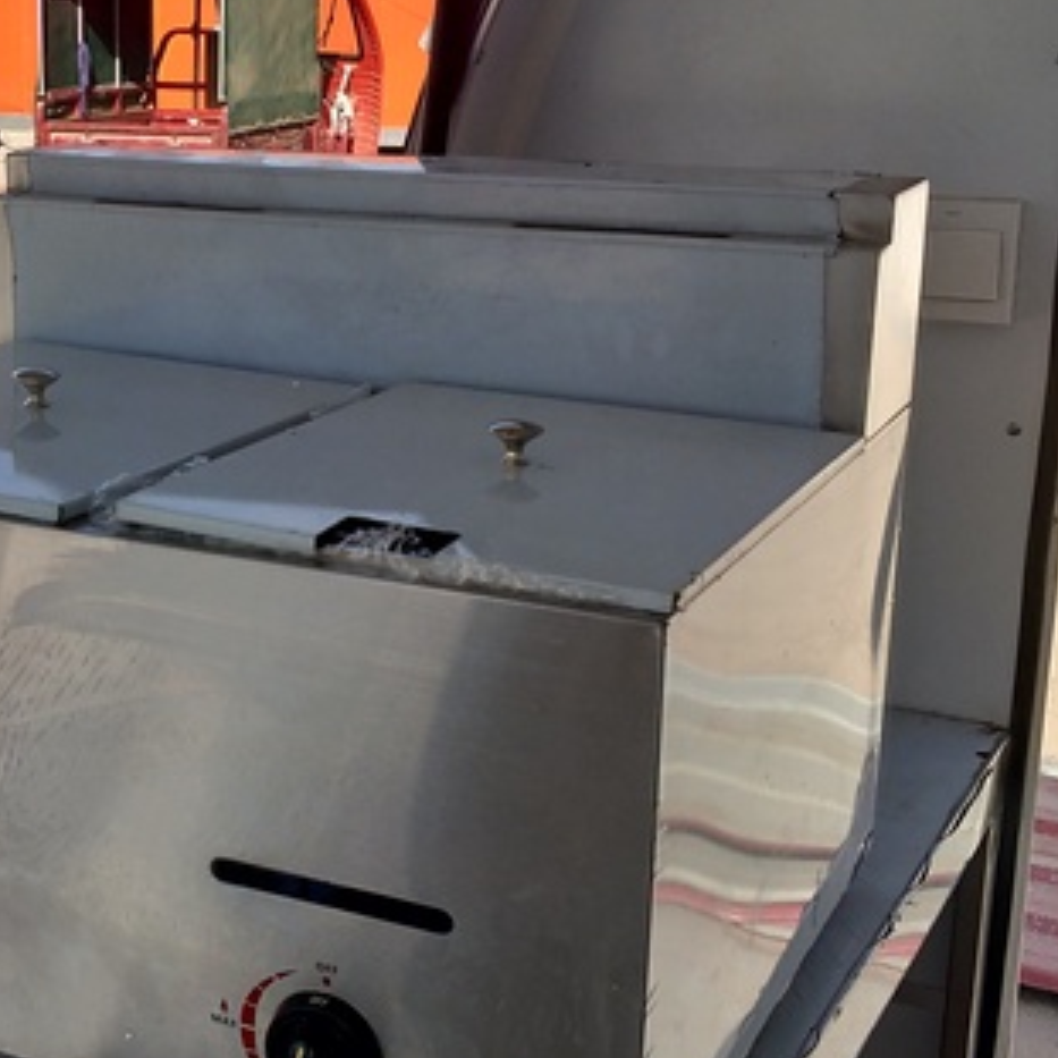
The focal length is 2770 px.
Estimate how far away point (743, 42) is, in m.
1.54
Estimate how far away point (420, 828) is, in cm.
120.9
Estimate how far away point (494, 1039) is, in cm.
121.3
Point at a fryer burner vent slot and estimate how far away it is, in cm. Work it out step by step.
Position in the image: (331, 896)
Edge pixels: (209, 865), (450, 923)
Size in pixels = √((450 − 209)² + (923 − 865)²) = 248 px
Real size ≈ 10.9 cm
Depth = focal length × real size ÷ size in pixels = 2770 × 10.9 ÷ 248 = 121.7 cm
